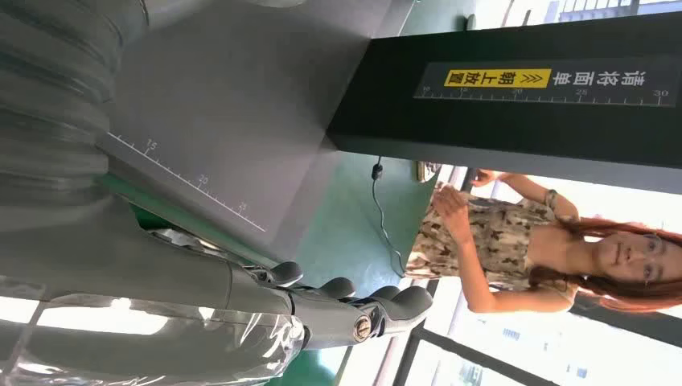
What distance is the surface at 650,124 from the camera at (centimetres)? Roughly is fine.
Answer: Approximately 21 cm.
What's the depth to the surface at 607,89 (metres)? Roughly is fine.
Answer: Looks like 0.23 m.
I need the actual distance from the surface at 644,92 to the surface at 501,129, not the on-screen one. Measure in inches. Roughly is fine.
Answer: Roughly 3 in.
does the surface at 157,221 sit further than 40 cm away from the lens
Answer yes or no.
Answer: no
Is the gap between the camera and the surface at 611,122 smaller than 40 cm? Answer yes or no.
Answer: yes
